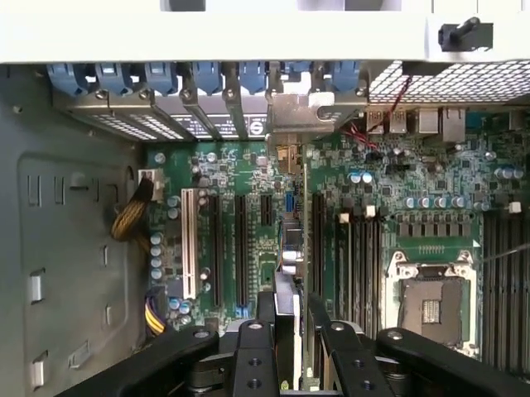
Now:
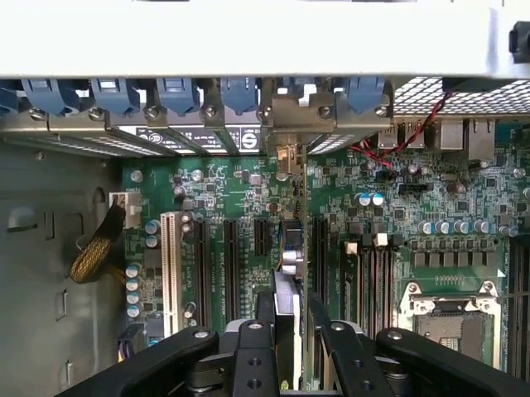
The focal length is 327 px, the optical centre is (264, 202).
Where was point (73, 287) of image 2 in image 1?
[111, 244]
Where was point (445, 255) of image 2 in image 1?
[427, 227]
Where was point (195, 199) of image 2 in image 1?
[210, 178]
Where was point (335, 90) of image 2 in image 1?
[325, 77]
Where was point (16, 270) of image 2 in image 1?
[75, 220]
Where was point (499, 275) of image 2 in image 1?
[475, 245]
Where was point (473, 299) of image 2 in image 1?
[451, 266]
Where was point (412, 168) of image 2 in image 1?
[396, 150]
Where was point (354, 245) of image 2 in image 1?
[346, 215]
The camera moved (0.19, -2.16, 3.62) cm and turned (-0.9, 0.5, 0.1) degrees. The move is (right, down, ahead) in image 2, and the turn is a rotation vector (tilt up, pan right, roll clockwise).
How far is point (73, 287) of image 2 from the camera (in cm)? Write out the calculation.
Match in image 1: (111, 244)
Lens distortion: small
Corrected for the turn = (111, 244) rotated by (0.9, -0.5, -0.1) degrees = (108, 239)
Shift in y = 239 - 287 = -48 px
Pixels from centre = 239 - 202 = 37 px
Depth = (focal length * move down - pixels from centre * move ahead) / shift = (327 * (-2.16) - 37 * 3.62) / (-48) = (-706.32 - 133.94) / (-48) = -840.26 / (-48) = 17.5 cm
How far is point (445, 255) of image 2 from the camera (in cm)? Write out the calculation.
Match in image 1: (427, 227)
Lens distortion: small
Corrected for the turn = (427, 227) rotated by (0.9, -0.5, -0.1) degrees = (423, 221)
Shift in y = 221 - 255 = -34 px
Pixels from centre = 221 - 202 = 19 px
Depth = (focal length * move down - pixels from centre * move ahead) / shift = (327 * (-2.16) - 19 * 3.62) / (-34) = (-706.32 - 68.78) / (-34) = -775.1 / (-34) = 22.8 cm
